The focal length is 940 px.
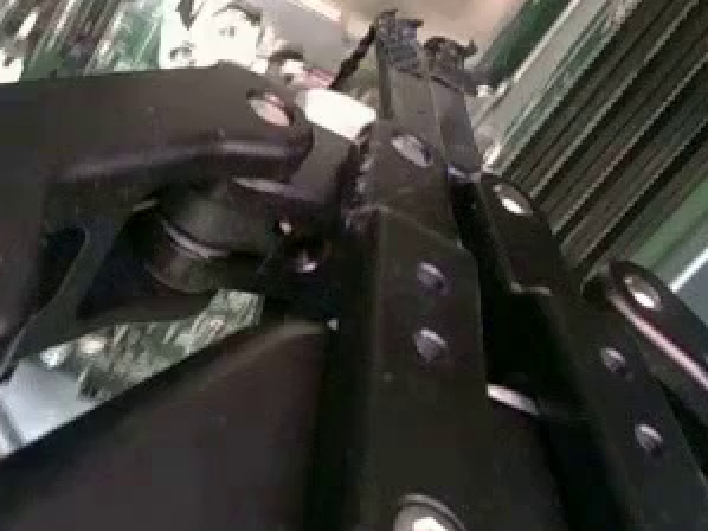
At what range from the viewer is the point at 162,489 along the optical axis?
0.215ft

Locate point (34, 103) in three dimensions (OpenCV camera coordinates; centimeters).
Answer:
(-3.1, -1.6, 9.0)

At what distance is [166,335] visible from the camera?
0.232 meters

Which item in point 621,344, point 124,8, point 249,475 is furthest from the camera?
point 124,8

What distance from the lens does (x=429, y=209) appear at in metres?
0.113

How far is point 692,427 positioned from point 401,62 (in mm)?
75

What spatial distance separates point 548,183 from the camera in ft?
0.670

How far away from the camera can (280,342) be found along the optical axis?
8.4 cm

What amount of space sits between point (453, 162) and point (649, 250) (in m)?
0.098

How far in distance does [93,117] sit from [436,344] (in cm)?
4.1

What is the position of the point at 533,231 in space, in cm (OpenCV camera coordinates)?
(2.4, -0.5, 12.4)

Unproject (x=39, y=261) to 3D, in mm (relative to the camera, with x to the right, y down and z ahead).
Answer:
(-25, 0, 74)

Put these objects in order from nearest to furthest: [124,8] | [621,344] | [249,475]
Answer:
[249,475] < [621,344] < [124,8]

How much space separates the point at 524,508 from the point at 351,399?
0.063ft

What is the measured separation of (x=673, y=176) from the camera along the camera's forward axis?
20.5cm

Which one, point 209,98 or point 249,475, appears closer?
point 249,475

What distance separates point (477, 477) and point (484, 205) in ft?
0.186

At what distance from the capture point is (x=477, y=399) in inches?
3.21

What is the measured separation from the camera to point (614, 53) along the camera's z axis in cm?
18.5

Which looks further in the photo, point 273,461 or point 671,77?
point 671,77

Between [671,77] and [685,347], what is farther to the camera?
[671,77]

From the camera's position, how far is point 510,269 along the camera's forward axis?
111mm
